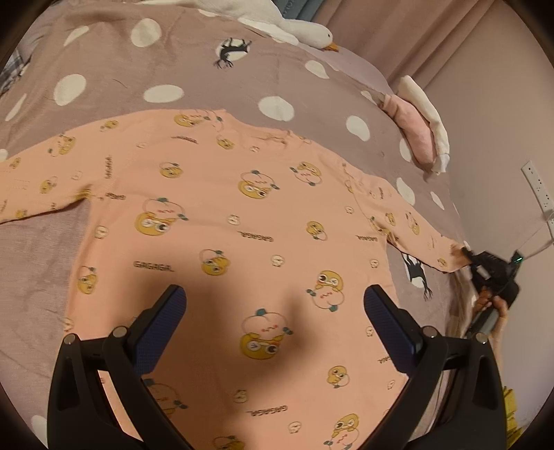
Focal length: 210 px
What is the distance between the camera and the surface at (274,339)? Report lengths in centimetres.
16.5
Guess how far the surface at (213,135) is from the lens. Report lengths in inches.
10.2
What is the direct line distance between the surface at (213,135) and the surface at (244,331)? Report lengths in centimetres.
23.8
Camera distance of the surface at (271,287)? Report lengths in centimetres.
19.1
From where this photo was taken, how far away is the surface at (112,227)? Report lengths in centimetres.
15.0
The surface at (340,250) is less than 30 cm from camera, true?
yes
